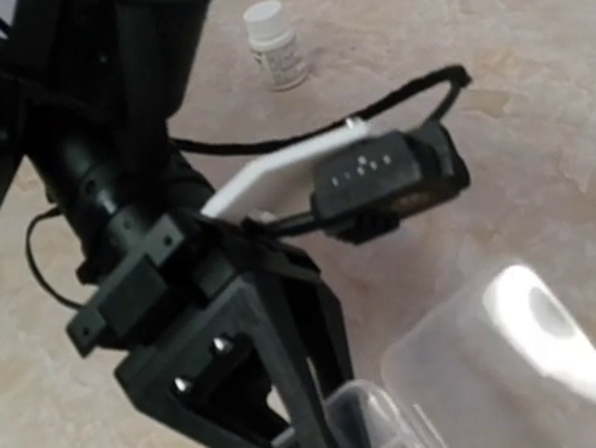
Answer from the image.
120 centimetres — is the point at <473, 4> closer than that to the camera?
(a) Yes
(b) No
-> (a) Yes
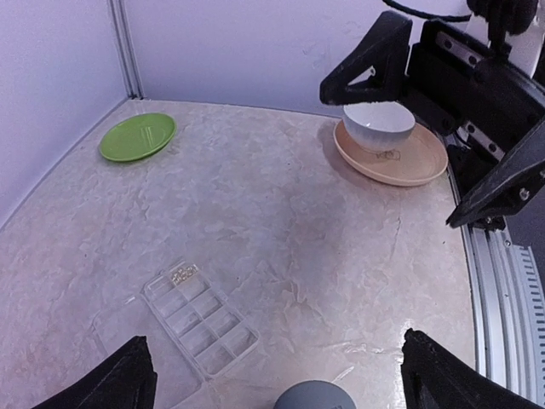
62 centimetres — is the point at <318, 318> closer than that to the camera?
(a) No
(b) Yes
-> (b) Yes
